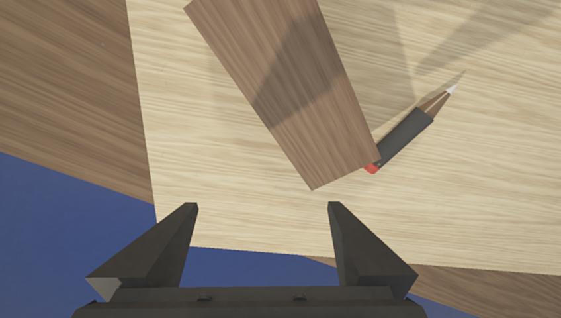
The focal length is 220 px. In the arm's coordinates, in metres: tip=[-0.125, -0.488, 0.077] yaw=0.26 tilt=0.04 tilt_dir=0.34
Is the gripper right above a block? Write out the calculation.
Block: pixel (291, 81)
Where the gripper would land: (264, 148)
Error right in the picture: about 0.019 m
Error up in the picture: about 0.064 m
Picture right, in the arm's axes = (cos(yaw), sin(yaw)) = (cos(0.26), sin(0.26)) = (0.966, 0.257)
Picture up, in the arm's axes = (-sin(yaw), cos(yaw)) = (-0.257, 0.966)
Move = error right * picture right + error up * picture up = 0.019 * (0.966, 0.257) + 0.064 * (-0.257, 0.966) = (0.002, 0.067) m
Goal = tip + move = (-0.125, -0.488) + (0.002, 0.067) = (-0.123, -0.421) m
Length of the move = sqrt(0.002^2 + 0.067^2) = 0.067 m
Lined up (within 0.02 m)? 0.067 >= 0.02, so no
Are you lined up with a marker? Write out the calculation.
Marker: pixel (408, 129)
Where the gripper would land: (264, 148)
Error right in the picture: about 0.110 m
Error up in the picture: about 0.022 m
Picture right, in the arm's axes = (cos(yaw), sin(yaw)) = (cos(0.26), sin(0.26)) = (0.966, 0.257)
Picture up, in the arm's axes = (-sin(yaw), cos(yaw)) = (-0.257, 0.966)
Move = error right * picture right + error up * picture up = 0.110 * (0.966, 0.257) + 0.022 * (-0.257, 0.966) = (0.101, 0.050) m
Goal = tip + move = (-0.125, -0.488) + (0.101, 0.050) = (-0.024, -0.438) m
Length of the move = sqrt(0.101^2 + 0.050^2) = 0.113 m
Lined up (within 0.02 m)? 0.113 >= 0.02, so no
